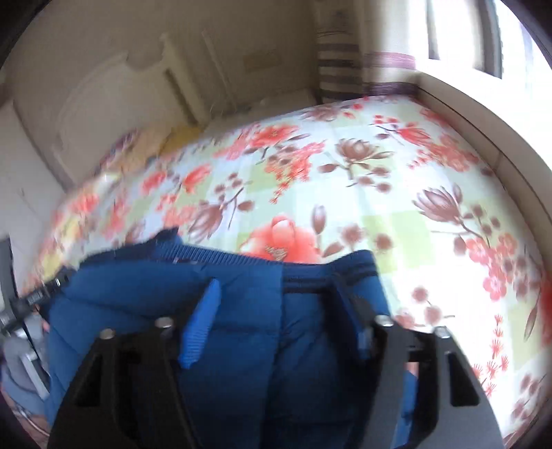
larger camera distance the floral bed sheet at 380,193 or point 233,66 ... Point 233,66
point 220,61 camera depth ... 30.8in
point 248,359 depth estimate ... 4.0in
